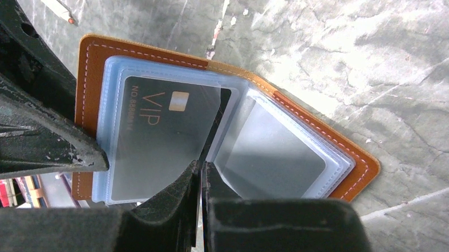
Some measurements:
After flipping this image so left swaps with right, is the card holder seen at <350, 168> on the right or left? left
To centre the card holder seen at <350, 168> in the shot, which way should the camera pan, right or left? right
